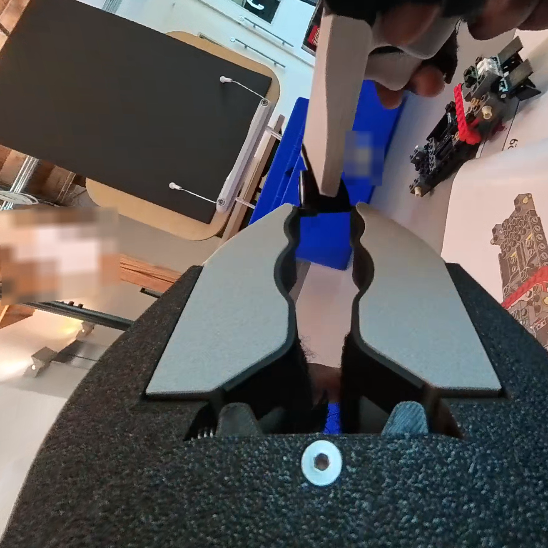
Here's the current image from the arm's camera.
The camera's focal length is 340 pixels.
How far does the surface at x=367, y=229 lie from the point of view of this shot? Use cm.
10.4 cm
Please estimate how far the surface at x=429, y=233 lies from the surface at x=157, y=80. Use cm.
55.3 cm
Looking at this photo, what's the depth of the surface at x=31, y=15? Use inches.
23.4 in
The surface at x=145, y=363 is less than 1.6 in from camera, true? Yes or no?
no
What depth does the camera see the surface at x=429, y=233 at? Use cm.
25.7 cm
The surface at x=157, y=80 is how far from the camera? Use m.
0.579 m
